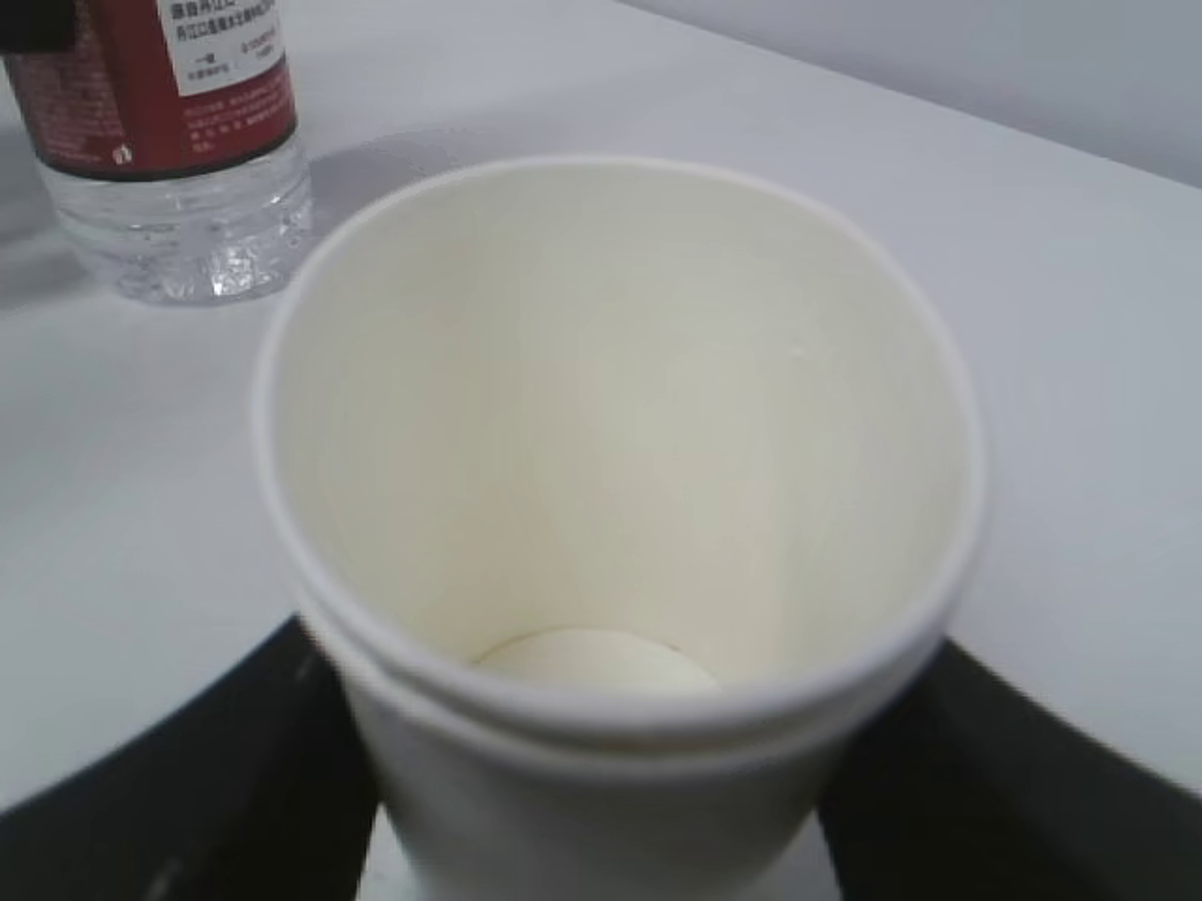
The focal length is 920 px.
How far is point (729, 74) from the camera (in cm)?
40.8
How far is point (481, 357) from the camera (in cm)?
11.3
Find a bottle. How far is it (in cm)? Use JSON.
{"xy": [160, 122], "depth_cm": 21.4}
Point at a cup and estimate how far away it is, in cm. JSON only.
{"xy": [620, 451], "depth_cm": 12.6}
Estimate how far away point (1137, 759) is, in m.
0.16
